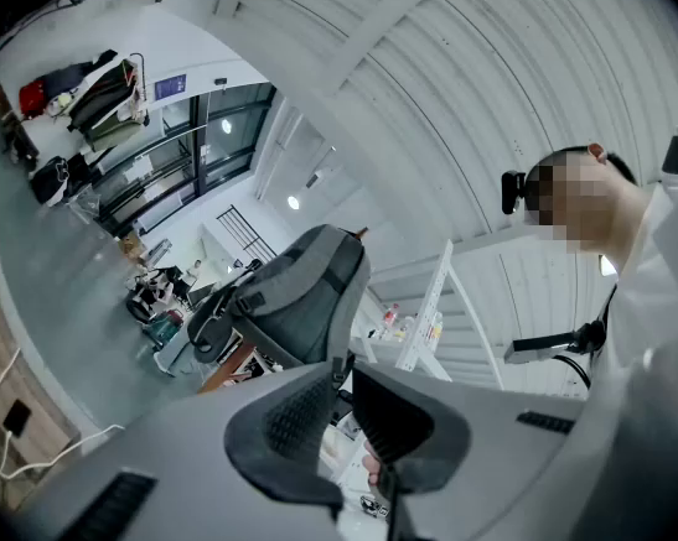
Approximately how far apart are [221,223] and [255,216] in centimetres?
141.3

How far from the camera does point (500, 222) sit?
4.347 ft

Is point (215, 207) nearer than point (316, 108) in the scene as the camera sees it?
No

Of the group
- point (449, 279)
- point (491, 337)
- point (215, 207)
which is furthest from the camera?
point (215, 207)

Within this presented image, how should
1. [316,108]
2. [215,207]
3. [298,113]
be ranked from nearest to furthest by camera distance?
1. [316,108]
2. [298,113]
3. [215,207]

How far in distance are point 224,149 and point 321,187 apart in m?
3.073

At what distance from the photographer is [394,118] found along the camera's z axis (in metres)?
1.295

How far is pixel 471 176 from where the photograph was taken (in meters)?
1.250

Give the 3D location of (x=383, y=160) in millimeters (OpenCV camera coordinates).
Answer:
(387, -985, 1504)

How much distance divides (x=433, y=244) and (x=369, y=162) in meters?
0.966

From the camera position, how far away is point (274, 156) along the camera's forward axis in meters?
5.510

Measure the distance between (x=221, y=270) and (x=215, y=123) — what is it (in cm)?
576.7

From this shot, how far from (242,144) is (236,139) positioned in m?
0.419

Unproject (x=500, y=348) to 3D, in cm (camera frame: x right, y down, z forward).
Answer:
(258.5, 124.2, 227.0)

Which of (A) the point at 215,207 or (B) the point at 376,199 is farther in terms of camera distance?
(A) the point at 215,207

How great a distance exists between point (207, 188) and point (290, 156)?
2777 millimetres

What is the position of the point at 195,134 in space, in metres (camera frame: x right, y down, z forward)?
(-3.043, -2.896, 2.914)

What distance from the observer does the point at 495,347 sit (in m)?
2.341

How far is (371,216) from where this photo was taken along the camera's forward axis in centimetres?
494.6

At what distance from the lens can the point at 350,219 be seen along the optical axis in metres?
5.595

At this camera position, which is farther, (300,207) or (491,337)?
(300,207)

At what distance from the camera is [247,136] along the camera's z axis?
463.4 cm

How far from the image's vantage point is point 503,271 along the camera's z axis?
5.223 feet
